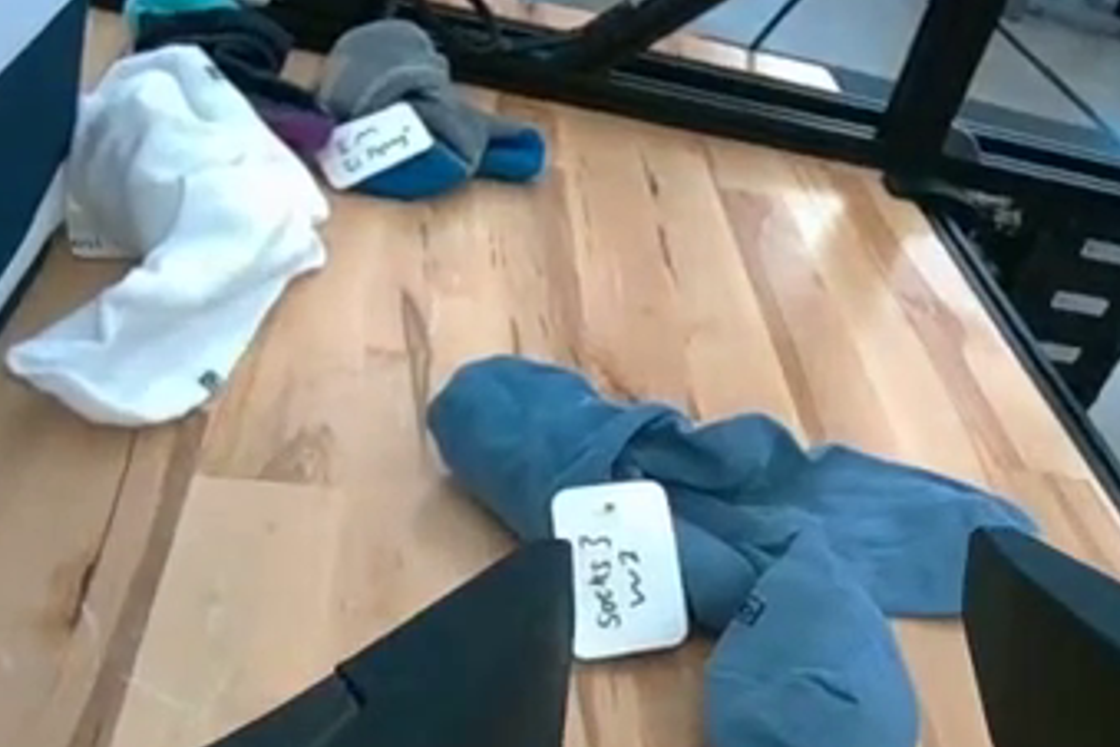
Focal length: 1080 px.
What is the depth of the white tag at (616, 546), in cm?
31.5
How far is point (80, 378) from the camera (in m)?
0.31
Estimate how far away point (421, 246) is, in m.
0.47
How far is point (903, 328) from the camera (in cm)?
53.8
